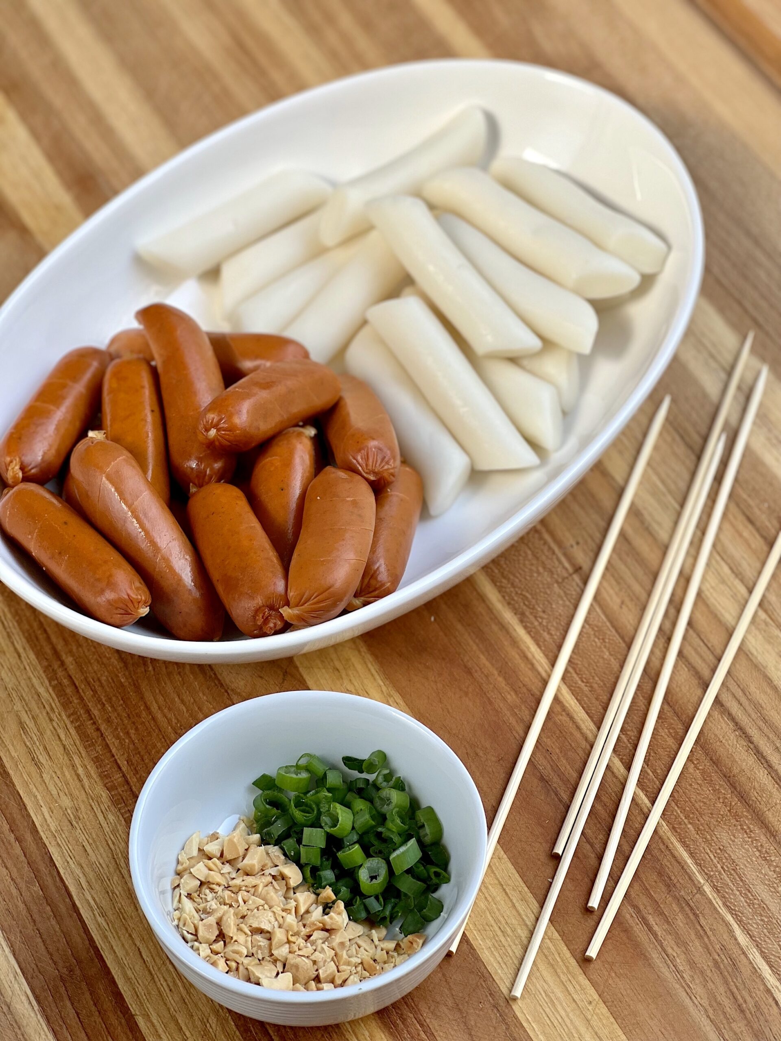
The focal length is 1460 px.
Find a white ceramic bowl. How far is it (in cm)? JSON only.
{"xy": [233, 793], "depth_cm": 39.5}
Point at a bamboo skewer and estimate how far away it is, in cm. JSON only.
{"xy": [614, 730], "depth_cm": 42.3}
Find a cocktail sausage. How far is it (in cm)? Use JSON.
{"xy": [146, 537], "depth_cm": 40.2}
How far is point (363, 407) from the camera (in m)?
0.443
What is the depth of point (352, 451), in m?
0.426
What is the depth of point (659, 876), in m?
0.403
